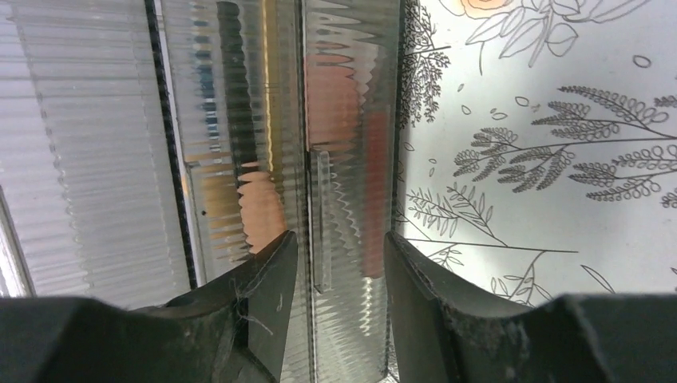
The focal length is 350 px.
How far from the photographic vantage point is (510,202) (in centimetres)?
13.3

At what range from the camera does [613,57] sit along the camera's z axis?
9.7 cm

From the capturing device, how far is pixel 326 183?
0.520 ft

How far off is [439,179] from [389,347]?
11.7cm

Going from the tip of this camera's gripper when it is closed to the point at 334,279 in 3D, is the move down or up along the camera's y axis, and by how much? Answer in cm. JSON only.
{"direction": "down", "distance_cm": 2.5}

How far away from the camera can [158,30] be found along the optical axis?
109mm

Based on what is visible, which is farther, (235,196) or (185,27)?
(235,196)

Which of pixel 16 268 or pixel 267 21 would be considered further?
pixel 267 21

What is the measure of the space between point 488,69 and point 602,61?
0.038 m

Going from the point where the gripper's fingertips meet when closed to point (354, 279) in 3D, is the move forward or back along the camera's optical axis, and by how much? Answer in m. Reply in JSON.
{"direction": "forward", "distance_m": 0.036}

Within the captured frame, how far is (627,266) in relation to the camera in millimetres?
103

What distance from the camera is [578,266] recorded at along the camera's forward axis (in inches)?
4.52

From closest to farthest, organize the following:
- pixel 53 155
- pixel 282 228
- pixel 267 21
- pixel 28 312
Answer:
pixel 28 312, pixel 53 155, pixel 267 21, pixel 282 228

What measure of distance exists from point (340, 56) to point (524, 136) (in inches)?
3.16

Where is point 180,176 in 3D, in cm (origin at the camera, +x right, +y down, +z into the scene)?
(-5.8, -0.7, 12.3)

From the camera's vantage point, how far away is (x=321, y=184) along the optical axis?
0.515 feet

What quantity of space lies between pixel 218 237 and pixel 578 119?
0.437 feet

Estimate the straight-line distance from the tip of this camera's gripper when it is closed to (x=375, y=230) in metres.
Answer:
0.039

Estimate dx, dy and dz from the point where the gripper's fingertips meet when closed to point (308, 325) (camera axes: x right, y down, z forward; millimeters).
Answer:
(-16, 47, 24)

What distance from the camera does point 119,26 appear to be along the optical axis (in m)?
0.104

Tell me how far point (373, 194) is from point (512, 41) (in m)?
0.089

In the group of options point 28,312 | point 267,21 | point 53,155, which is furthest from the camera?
point 267,21

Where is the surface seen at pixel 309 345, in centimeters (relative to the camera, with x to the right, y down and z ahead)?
(-1.7, 7.8, 17.8)

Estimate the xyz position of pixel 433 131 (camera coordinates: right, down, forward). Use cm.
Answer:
(4.3, -3.0, 16.1)

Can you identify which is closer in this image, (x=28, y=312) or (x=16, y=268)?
(x=28, y=312)

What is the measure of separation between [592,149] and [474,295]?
2.61 inches

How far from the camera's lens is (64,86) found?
0.327ft
